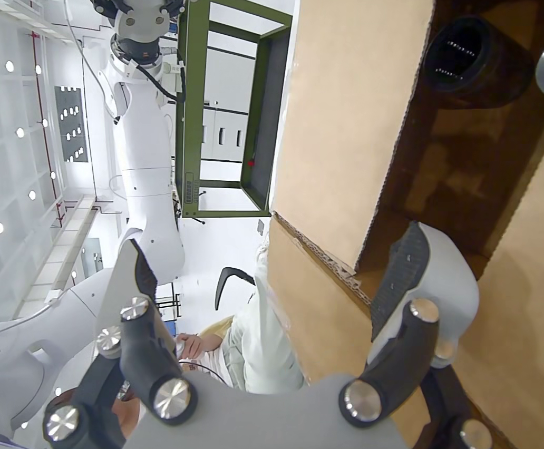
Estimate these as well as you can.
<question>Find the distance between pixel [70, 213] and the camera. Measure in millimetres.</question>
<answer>6052 mm</answer>
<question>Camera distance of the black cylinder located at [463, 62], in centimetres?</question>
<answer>16.9 cm</answer>
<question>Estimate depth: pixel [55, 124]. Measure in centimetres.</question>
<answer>549.3 cm</answer>
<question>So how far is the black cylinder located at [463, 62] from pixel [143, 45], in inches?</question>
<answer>15.2 in</answer>
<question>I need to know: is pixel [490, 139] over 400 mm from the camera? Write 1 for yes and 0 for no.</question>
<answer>0</answer>
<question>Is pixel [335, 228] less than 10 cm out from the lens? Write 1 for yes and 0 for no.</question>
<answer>0</answer>
